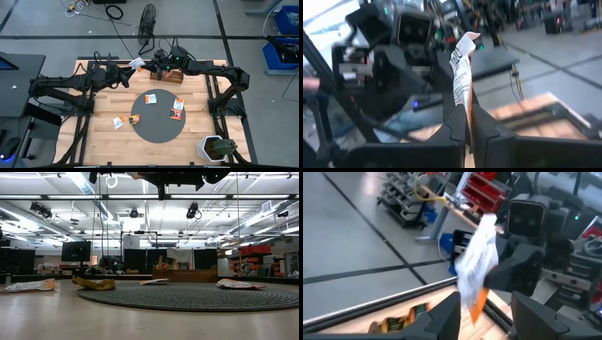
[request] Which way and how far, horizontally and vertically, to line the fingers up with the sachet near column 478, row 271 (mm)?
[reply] 5 to the left, 10 up
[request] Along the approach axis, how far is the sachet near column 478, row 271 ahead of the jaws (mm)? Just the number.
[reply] 25
